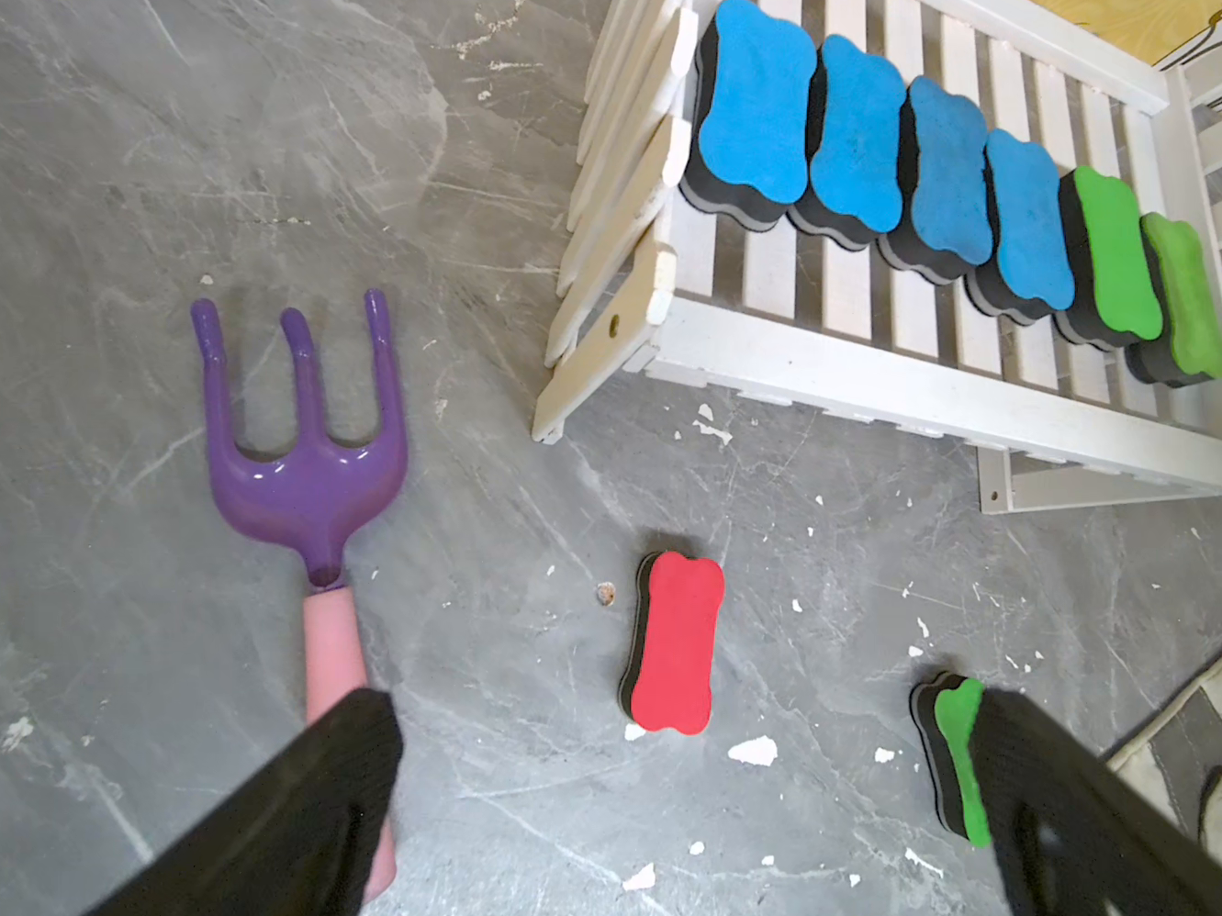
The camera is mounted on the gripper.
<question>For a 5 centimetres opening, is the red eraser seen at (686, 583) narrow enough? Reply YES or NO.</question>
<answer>YES</answer>
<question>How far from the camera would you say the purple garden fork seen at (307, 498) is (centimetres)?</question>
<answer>Approximately 25.1 centimetres</answer>
